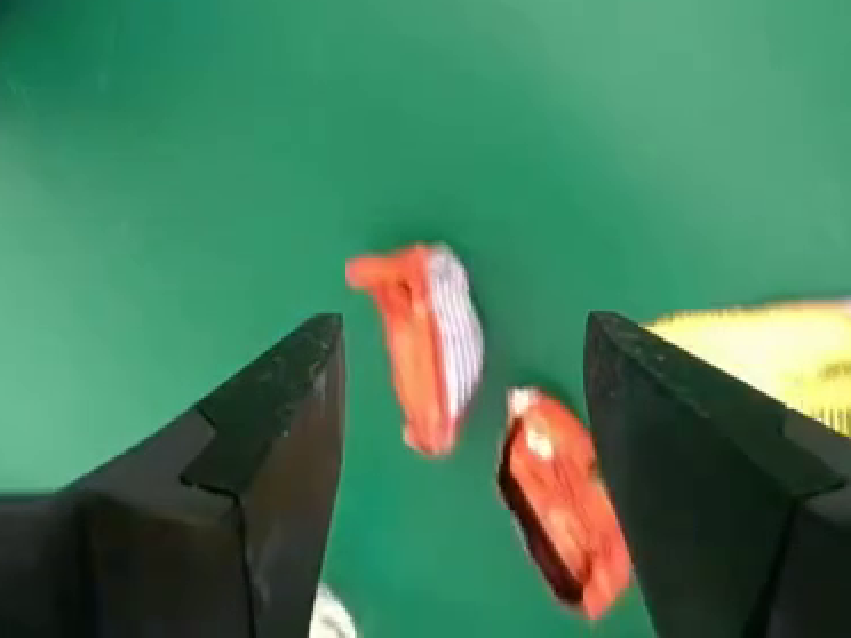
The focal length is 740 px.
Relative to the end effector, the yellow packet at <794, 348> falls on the right.
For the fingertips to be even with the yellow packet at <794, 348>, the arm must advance 4 inches.
